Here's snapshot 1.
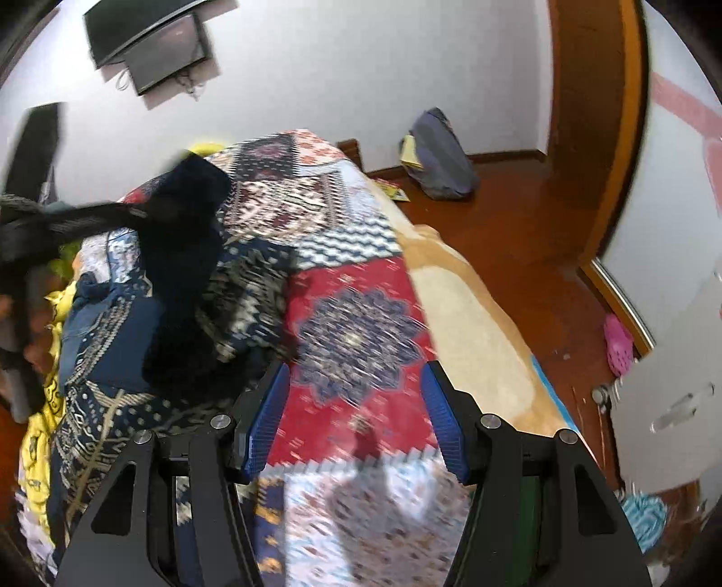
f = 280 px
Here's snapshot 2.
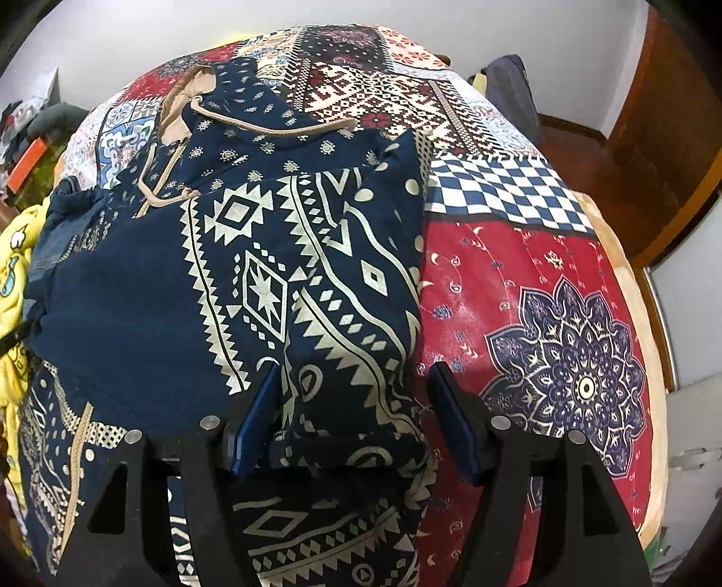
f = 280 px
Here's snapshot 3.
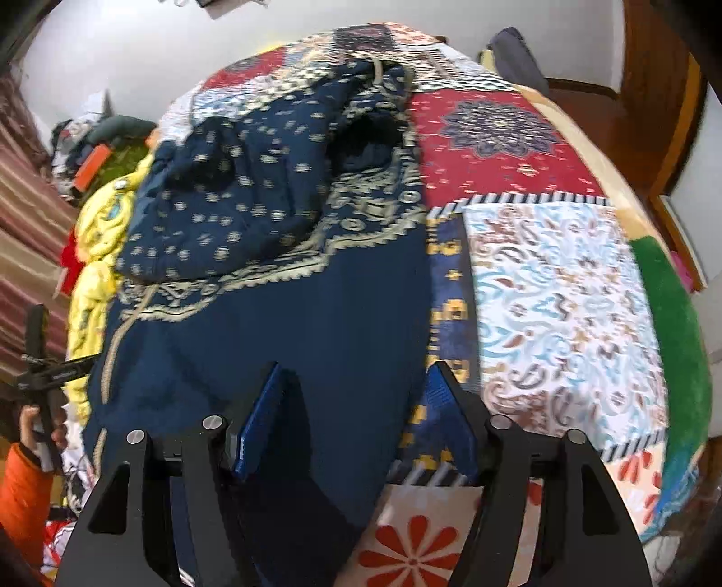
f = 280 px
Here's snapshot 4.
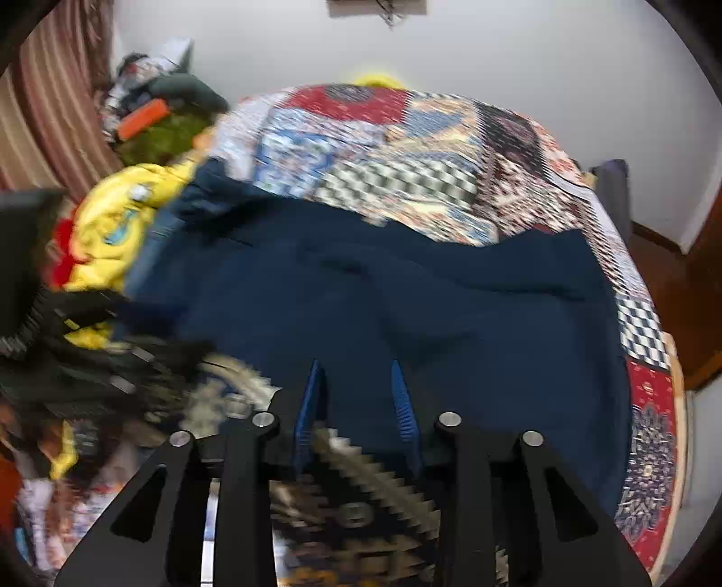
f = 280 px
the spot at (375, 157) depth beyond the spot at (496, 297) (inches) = 8.3
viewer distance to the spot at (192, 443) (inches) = 2.4
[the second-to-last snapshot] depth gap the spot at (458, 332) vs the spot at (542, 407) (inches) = 1.2
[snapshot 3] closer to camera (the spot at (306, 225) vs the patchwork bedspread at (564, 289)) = patchwork bedspread at (564, 289)
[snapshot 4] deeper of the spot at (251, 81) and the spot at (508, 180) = spot at (251, 81)
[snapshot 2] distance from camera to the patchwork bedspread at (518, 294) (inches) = 4.9
